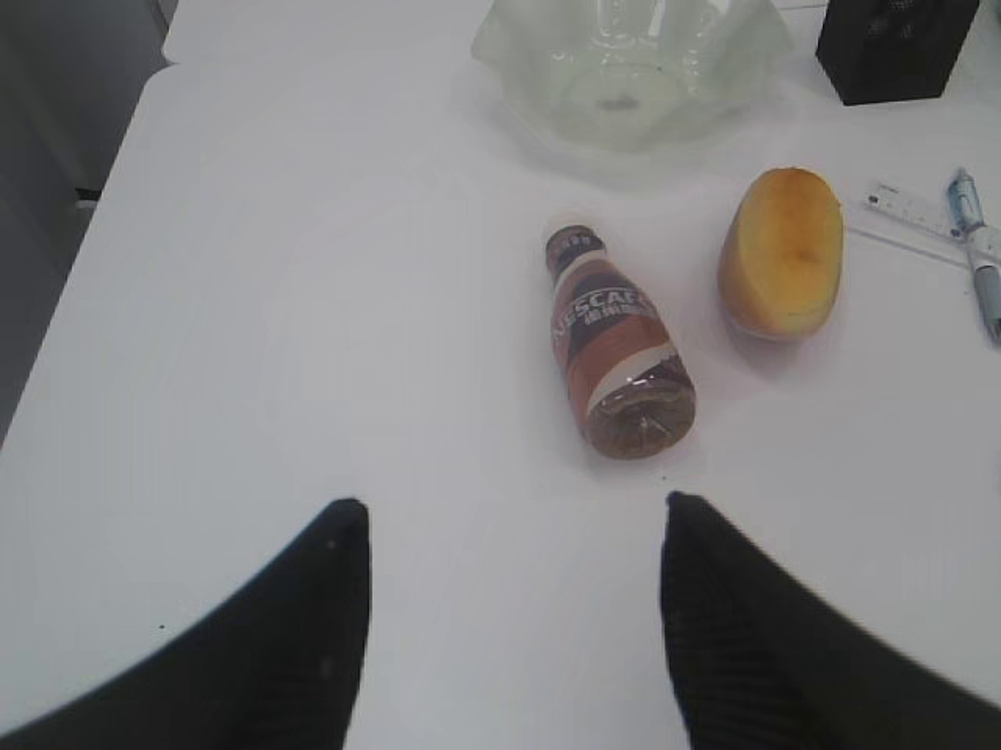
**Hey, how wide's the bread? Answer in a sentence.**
My estimate is 6.1 cm.

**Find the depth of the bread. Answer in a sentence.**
The bread sits about 39.5 cm away.

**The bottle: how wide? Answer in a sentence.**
My estimate is 5.6 cm.

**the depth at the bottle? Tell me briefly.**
About 36.7 cm.

